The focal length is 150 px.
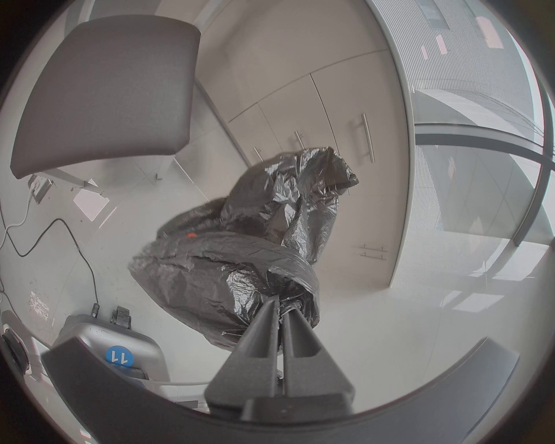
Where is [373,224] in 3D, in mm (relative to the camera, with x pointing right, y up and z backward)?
(422, -12, -589)

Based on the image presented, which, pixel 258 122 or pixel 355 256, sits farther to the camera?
pixel 355 256

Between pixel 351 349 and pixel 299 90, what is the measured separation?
4.329ft

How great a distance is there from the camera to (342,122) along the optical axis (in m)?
0.371

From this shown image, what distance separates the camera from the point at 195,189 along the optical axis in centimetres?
64.4

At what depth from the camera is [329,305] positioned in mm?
992

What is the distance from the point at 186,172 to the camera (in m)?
0.601

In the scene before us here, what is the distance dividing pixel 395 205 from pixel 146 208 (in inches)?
38.12

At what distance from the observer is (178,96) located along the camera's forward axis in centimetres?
19.1

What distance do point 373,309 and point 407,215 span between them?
73.7 cm

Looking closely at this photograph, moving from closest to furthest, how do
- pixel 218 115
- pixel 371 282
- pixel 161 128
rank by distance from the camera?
1. pixel 161 128
2. pixel 218 115
3. pixel 371 282

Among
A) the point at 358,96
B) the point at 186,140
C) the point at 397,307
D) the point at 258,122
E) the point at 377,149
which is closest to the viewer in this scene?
the point at 186,140

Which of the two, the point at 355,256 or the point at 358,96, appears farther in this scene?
the point at 355,256

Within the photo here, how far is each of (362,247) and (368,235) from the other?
0.110m

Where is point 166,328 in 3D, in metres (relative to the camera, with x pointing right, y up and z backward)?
(-0.559, -0.538, -0.545)

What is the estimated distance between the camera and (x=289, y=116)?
1.455 feet

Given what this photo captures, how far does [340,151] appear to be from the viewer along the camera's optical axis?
1.471ft

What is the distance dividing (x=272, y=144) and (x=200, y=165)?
14.15 inches

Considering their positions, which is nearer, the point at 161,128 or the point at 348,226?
the point at 161,128

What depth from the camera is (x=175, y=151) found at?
21.8 centimetres

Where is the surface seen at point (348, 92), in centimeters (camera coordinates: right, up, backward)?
(19.1, 34.4, -29.5)

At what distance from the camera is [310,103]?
1.232 ft

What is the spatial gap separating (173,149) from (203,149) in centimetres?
52.0
